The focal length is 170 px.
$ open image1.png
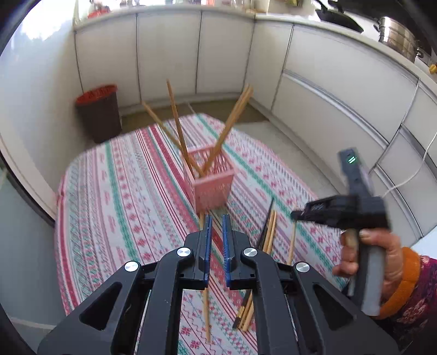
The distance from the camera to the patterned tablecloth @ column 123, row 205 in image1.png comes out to 12.2 inches.
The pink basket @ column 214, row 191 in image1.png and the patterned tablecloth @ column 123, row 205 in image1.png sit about 7.8 inches from each other.
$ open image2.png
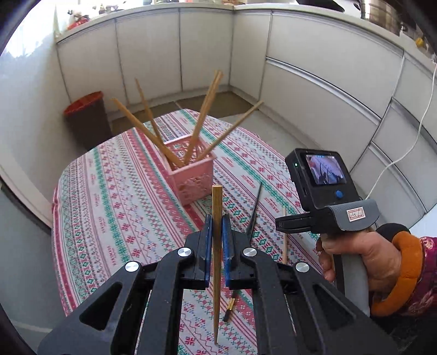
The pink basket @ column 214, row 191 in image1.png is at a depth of 11.2 inches.
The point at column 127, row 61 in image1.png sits 29.2 inches from the camera.
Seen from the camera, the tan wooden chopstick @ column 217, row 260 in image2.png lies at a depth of 4.8 inches.
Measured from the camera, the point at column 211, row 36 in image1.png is 32.6 inches away.
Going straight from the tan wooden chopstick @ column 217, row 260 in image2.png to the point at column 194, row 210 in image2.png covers 7.6 inches.
